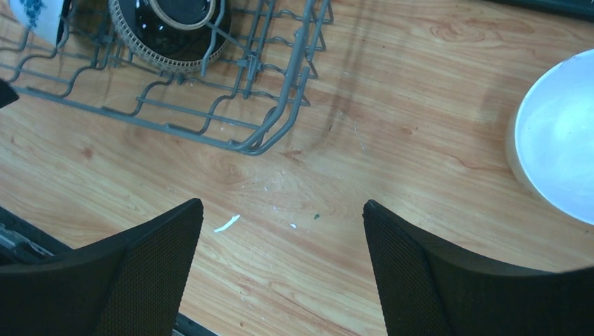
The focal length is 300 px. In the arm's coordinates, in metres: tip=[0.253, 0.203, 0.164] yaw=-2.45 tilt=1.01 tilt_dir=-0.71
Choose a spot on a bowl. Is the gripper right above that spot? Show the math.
Bowl: at (164, 31)
Where the gripper would land: (328, 204)
Offset right in the picture: about -0.124 m
Offset up in the picture: about 0.144 m
Picture right, in the arm's axes = (cos(yaw), sin(yaw)) = (cos(-2.45), sin(-2.45)) = (-0.770, -0.638)
Picture up, in the arm's axes = (-sin(yaw), cos(yaw)) = (0.638, -0.770)
Move = offset right * picture right + offset up * picture up = -0.124 * (-0.770, -0.638) + 0.144 * (0.638, -0.770) = (0.187, -0.032) m
New position = tip + move = (0.253, 0.203) + (0.187, -0.032) = (0.440, 0.171) m
Distance to move = sqrt(0.187^2 + (-0.032)^2) = 0.190 m
Lined up (within 0.02 m)? 0.190 >= 0.02, so no
